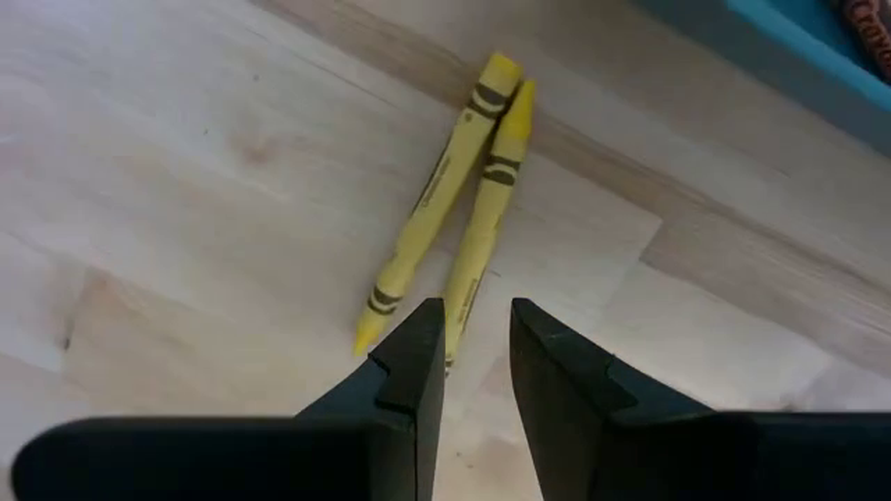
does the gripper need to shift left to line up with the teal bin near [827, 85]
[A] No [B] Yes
[A]
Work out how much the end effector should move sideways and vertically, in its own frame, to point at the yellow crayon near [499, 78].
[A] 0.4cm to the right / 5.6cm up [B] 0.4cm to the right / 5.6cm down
[A]
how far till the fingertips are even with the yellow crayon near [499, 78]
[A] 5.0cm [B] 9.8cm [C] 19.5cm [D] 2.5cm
[D]
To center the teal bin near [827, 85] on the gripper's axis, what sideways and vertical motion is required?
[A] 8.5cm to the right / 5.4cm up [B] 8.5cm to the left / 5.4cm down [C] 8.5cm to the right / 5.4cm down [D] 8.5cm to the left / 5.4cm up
[A]
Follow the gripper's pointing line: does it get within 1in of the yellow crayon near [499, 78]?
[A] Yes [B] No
[B]
